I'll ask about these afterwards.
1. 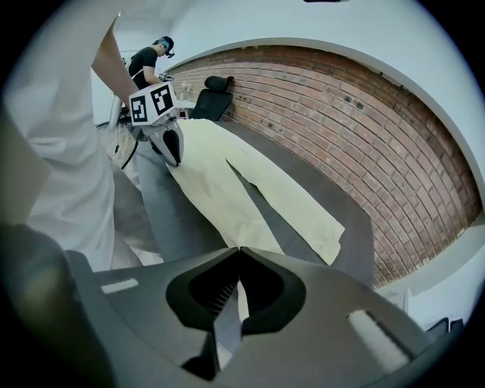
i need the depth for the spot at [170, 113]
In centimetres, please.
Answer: 20.3cm
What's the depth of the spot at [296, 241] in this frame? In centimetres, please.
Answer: 23.7cm
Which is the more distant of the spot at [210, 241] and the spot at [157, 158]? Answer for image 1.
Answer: the spot at [157, 158]
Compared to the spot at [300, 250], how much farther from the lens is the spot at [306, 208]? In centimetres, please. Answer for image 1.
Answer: 10.3cm
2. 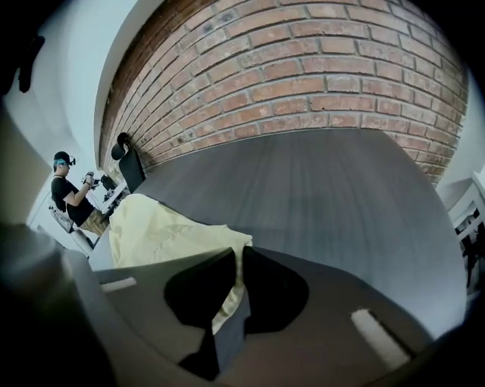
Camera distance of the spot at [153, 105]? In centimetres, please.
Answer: 42.4cm
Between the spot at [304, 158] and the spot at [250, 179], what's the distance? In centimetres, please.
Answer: 13.6cm
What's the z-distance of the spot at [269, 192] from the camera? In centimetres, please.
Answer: 20.7cm
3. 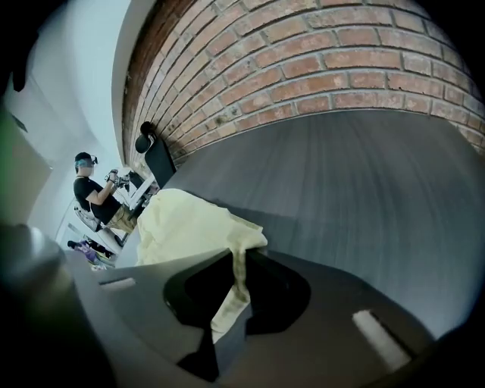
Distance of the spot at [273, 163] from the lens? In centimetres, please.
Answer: 22.8cm
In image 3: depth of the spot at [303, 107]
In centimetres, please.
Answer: 28.7cm
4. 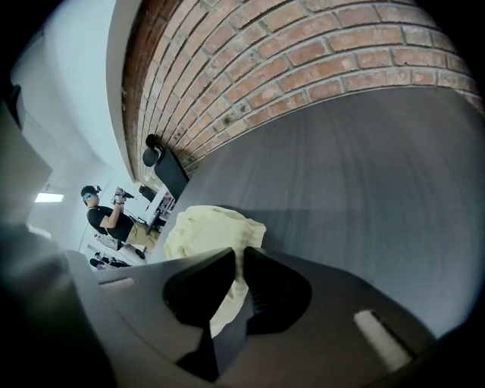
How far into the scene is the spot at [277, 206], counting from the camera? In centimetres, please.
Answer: 18.2cm
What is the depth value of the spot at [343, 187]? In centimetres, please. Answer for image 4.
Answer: 12.6cm
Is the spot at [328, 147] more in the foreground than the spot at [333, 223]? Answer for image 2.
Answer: no
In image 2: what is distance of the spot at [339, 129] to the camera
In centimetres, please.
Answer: 28.2cm
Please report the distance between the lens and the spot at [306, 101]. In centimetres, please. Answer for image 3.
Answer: 26.9cm
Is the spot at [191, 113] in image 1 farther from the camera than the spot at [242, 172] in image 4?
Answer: yes
